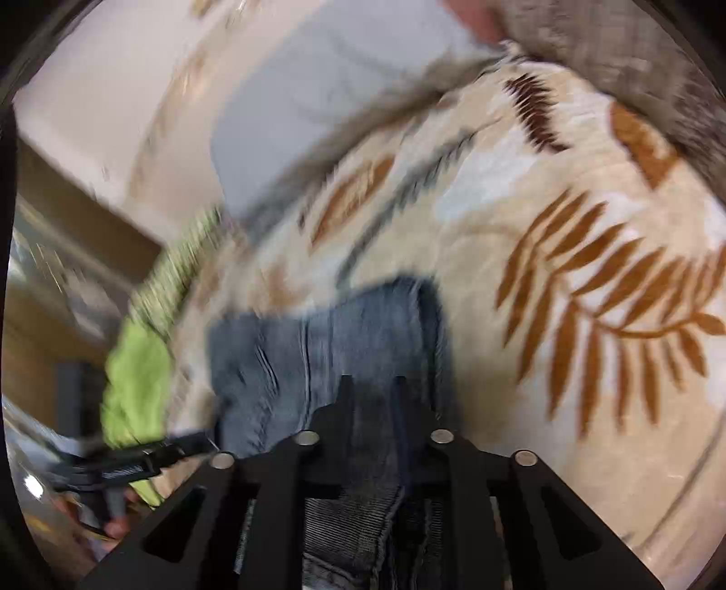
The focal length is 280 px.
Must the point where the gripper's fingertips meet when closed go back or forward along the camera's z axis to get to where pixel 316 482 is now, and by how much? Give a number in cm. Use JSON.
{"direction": "back", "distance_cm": 6.3}

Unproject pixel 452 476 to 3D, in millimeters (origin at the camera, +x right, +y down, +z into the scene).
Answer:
(23, 44, 61)

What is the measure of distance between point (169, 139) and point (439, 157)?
1.120m

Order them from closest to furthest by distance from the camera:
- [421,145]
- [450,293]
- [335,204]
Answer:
[450,293]
[421,145]
[335,204]

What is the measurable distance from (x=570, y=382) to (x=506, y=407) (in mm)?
34

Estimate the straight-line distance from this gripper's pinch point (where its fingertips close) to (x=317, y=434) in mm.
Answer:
47

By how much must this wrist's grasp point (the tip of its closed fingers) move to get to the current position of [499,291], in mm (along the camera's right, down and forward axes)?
(77, -46, 21)

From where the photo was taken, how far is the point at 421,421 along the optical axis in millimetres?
89

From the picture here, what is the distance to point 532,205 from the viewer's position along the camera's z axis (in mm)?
160

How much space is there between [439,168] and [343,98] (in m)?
0.272

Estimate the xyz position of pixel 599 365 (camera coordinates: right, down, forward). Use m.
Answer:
(0.106, 0.026, 0.093)

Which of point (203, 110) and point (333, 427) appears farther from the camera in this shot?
point (203, 110)

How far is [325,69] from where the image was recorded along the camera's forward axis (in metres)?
0.364

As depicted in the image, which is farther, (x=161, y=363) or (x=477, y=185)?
(x=161, y=363)

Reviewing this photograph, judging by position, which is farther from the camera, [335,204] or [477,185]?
[335,204]

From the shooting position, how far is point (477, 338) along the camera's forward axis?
0.479 feet

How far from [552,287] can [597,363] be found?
4.9 cm

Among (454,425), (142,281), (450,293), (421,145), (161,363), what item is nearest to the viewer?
(454,425)

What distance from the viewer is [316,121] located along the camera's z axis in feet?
1.363

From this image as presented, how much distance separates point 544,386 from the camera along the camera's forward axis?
10.8cm

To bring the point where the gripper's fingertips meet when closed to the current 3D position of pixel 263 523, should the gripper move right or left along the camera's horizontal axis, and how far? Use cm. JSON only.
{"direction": "left", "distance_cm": 2.4}

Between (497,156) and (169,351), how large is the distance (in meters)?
0.823

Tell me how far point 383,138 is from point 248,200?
0.312 metres

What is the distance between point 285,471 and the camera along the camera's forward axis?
64 mm

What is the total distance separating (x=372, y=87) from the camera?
0.357 metres

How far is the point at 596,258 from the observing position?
0.113 metres

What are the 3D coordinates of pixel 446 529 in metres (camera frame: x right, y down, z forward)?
(0.019, 0.052, 0.049)
